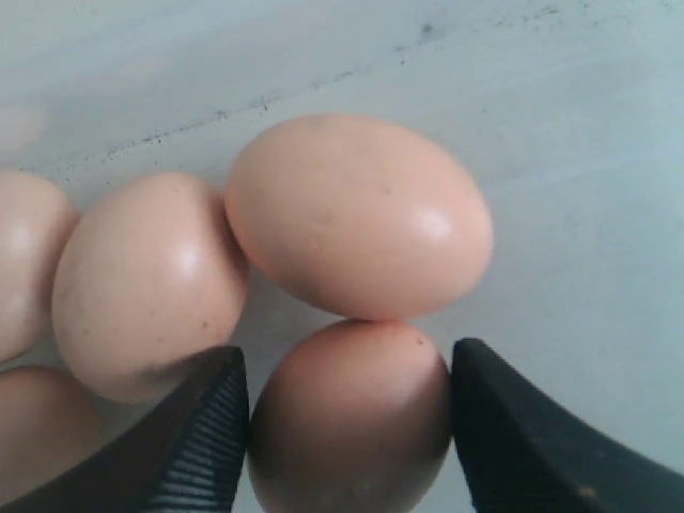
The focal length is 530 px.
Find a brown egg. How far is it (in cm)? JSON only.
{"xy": [353, 426], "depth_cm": 9.8}
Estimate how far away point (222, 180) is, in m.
0.150
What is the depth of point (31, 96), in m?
0.158
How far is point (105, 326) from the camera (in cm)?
10.8
